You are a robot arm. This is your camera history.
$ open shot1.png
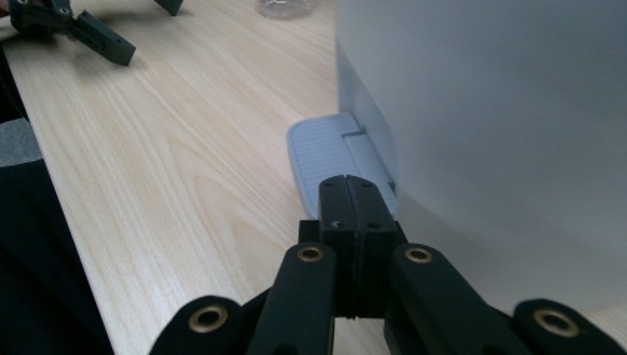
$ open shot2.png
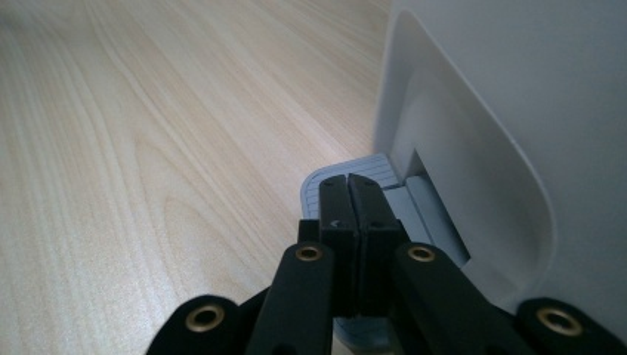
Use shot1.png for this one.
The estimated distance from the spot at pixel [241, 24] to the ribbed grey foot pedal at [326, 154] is 22.0 centimeters.
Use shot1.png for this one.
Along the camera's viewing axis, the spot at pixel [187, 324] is 5.2 centimeters out.
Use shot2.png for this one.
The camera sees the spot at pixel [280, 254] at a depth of 11.9 centimeters.
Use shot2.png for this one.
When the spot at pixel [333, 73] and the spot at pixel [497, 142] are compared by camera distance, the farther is the spot at pixel [333, 73].
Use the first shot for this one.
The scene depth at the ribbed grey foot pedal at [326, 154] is 15.4 centimeters.
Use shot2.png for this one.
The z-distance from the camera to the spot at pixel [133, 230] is 12.3 centimeters.
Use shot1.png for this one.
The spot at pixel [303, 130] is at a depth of 16.4 centimeters.
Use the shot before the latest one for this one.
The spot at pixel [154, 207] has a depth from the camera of 17.3 centimeters.
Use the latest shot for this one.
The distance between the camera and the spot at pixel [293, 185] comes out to 13.8 centimeters.
